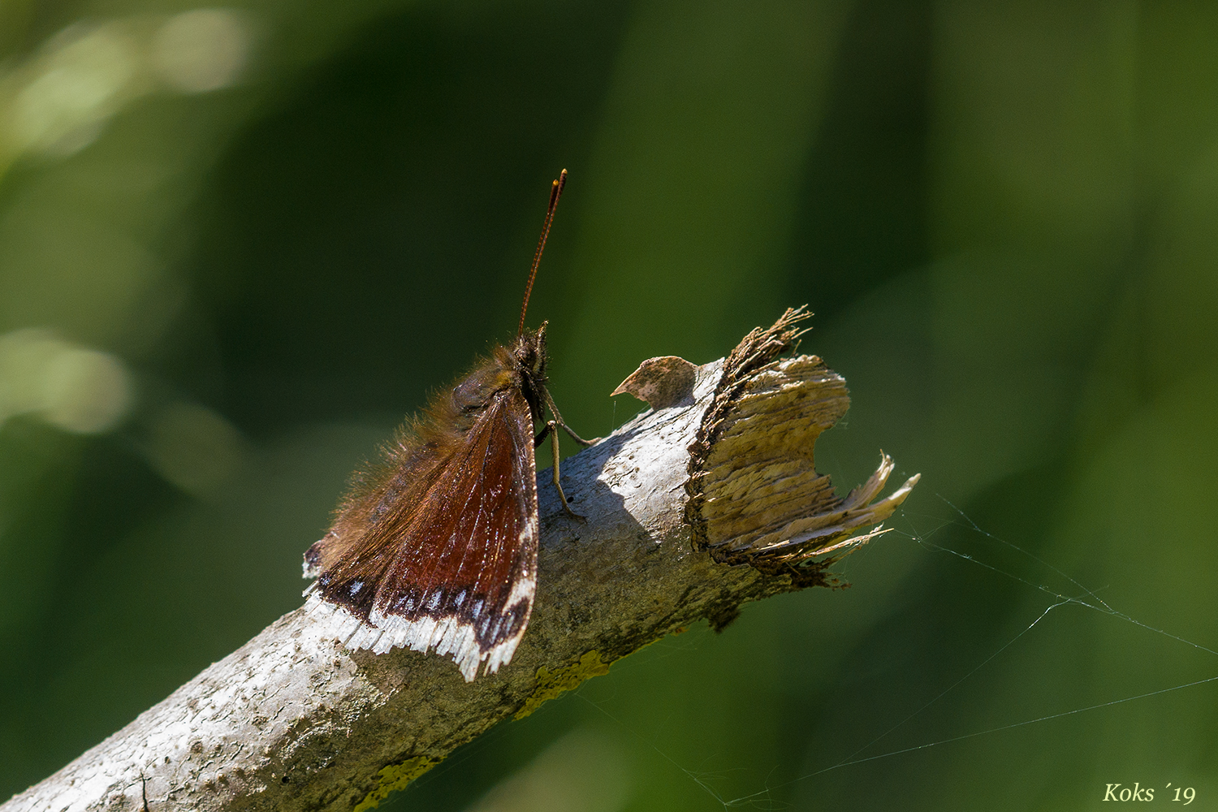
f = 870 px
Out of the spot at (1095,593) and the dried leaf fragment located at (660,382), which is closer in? The dried leaf fragment located at (660,382) sits closer.
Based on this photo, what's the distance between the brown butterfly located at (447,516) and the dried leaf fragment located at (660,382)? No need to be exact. Estimated: 1 inch.
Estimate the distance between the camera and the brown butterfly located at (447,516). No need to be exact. Estimated at 4 inches.
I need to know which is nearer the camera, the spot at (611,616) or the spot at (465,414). Closer: the spot at (611,616)
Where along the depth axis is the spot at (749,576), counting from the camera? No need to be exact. The depth is 3 inches.
